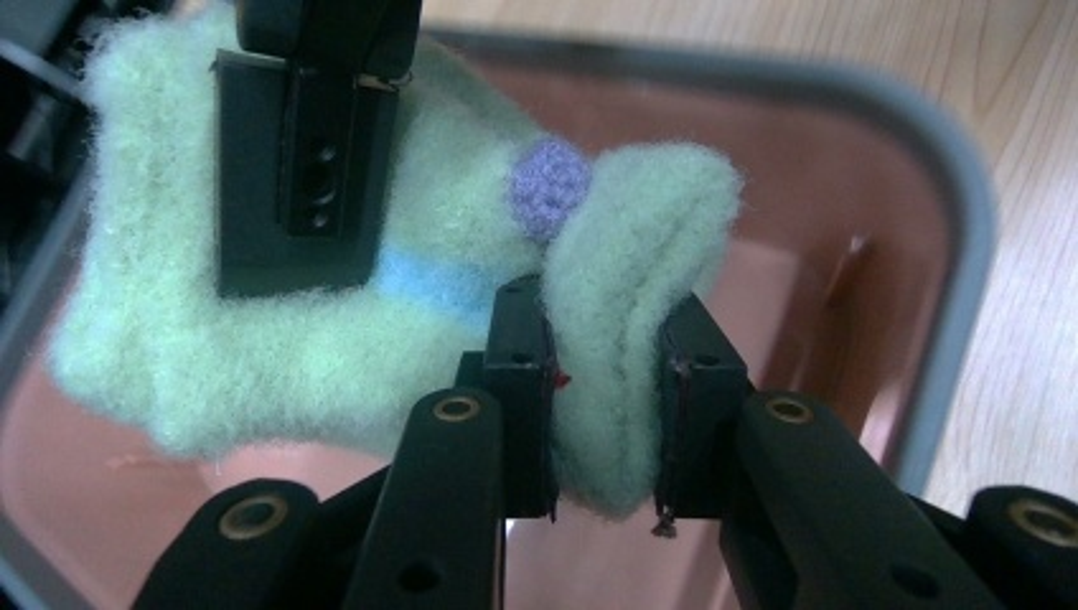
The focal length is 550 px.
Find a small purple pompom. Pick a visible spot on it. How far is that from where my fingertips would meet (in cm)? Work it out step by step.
Where the fingertips would meet: pixel (586, 342), depth ≈ 11.4 cm
Small purple pompom: pixel (552, 171), depth ≈ 9.6 cm
Ahead = object depth - fingertip depth = 9.6 - 11.4 = -1.8 cm
Right of the fingertips ≈ -0.7 cm
Down from the fingertips ≈ -3.1 cm
Total distance = √(ahead² + right² + down²) = √((-1.8)² + (-0.7)² + (-3.1)²) = 3.7 cm
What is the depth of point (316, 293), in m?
0.091
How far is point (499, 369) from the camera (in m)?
0.075
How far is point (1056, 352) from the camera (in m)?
0.157
